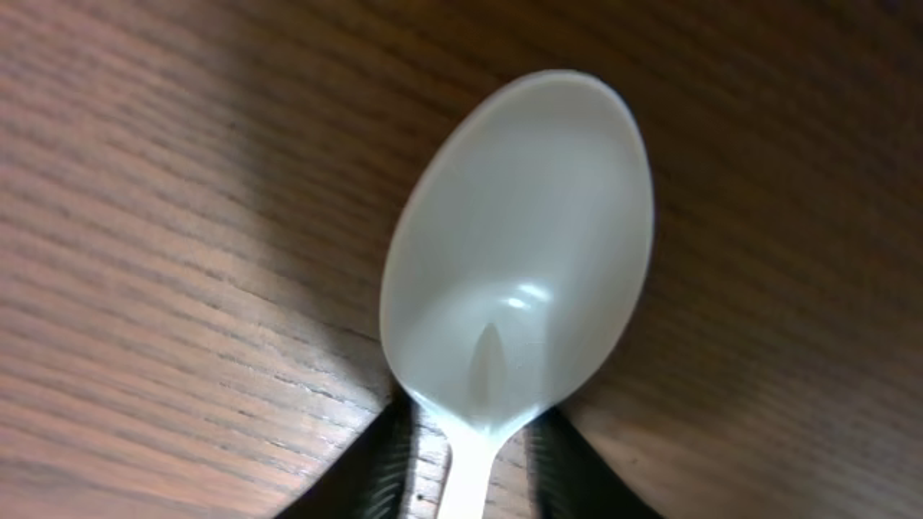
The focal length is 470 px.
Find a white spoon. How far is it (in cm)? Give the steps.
Pixel: (521, 251)
Edge pixels: (414, 397), (628, 113)
Size in the image = sqrt((628 - 414)^2 + (397 - 113)^2) = 356 px
Actual size ≈ 6.0 cm
Depth = focal length * actual size / size in the image = 470 * 6.0 / 356 = 7.9 cm
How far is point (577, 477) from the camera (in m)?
0.062
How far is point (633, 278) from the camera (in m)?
0.077
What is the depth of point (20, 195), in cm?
7.5
